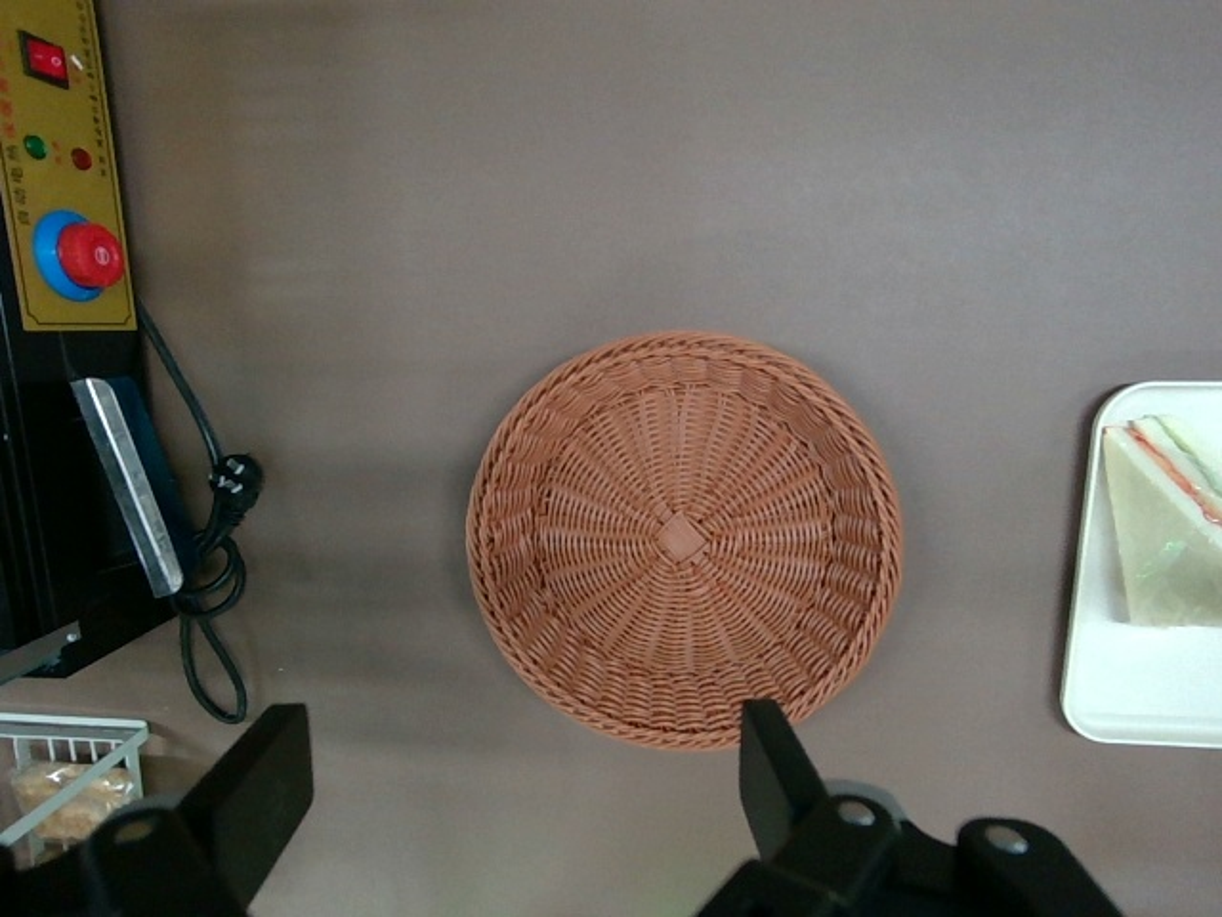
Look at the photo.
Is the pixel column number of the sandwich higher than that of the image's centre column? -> yes
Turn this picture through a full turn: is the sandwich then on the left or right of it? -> right
